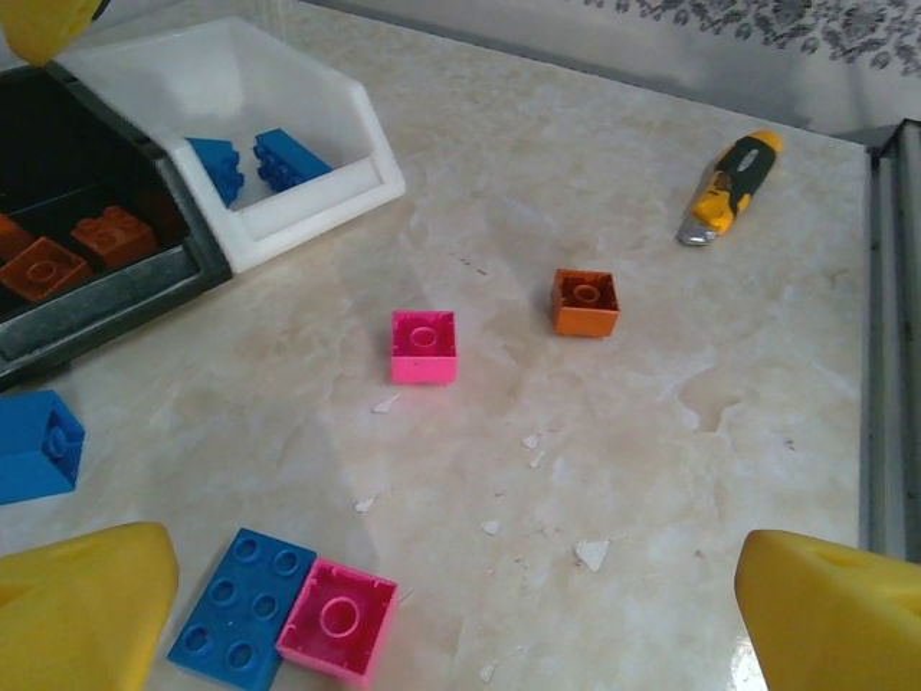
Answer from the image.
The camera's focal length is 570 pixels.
Taking image rows numbered from the top, is the row of the pink lego at x=337, y=625 minus the row of the blue lego at x=43, y=435 negative or positive? Return JSON.
=> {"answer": "positive"}
If the pink lego at x=337, y=625 tows the blue lego at x=43, y=435 behind it, which way is the pair heading in the image, left or right? Return JSON.
=> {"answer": "right"}
Would the blue lego at x=43, y=435 survive a crop that discards everything to the right of the gripper? Return JSON.
=> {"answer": "yes"}
